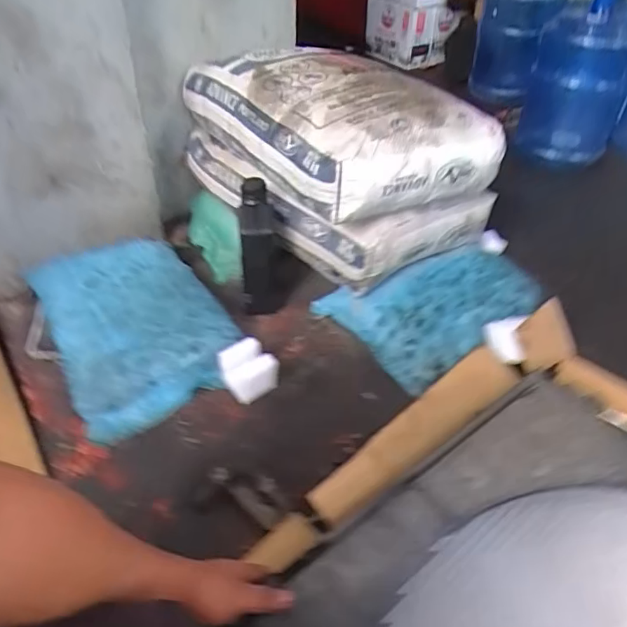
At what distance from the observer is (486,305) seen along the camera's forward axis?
913 millimetres

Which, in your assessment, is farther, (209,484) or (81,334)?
(81,334)

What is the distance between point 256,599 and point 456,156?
0.663m

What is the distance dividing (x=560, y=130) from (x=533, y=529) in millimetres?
1217

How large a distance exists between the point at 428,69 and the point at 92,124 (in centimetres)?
167.5

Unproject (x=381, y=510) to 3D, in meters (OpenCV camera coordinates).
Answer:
(0.079, 0.229, 0.619)

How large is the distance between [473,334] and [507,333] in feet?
0.172

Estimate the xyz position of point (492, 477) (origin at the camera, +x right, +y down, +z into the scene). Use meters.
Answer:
(0.219, 0.200, 0.649)

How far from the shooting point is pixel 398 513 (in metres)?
0.612

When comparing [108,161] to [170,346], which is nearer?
[170,346]

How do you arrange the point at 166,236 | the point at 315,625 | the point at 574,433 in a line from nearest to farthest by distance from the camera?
the point at 315,625 < the point at 574,433 < the point at 166,236

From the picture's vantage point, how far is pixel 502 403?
74.3cm

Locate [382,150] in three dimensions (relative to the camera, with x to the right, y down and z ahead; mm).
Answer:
(103, -242, 787)

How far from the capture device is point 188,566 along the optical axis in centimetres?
51.6

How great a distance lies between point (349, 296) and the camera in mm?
924

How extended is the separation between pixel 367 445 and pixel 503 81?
143.5cm

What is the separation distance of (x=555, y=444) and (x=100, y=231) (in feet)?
2.828

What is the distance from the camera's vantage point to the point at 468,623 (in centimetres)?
54.8

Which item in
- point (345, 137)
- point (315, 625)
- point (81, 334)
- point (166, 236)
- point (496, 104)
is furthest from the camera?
point (496, 104)

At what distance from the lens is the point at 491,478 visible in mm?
640

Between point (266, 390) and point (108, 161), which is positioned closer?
point (266, 390)

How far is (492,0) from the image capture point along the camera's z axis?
4.729 feet

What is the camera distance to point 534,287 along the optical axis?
100.1cm
